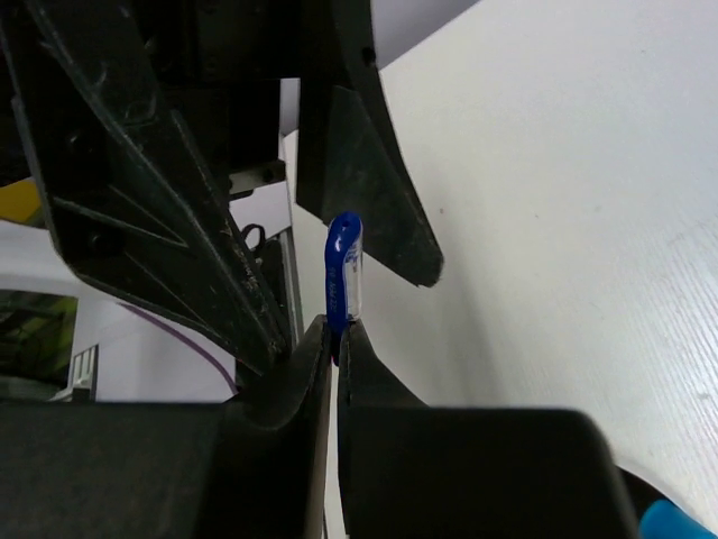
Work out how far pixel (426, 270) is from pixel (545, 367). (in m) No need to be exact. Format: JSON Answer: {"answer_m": 0.27}
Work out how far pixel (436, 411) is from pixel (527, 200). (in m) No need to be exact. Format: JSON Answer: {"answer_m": 0.43}
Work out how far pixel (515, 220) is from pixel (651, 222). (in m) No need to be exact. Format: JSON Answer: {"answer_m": 0.11}
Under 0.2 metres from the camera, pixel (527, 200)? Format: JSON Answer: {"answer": false}
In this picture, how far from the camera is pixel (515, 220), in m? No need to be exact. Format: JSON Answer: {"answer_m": 0.43}
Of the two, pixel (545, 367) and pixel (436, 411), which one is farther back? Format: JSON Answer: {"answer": "pixel (545, 367)"}
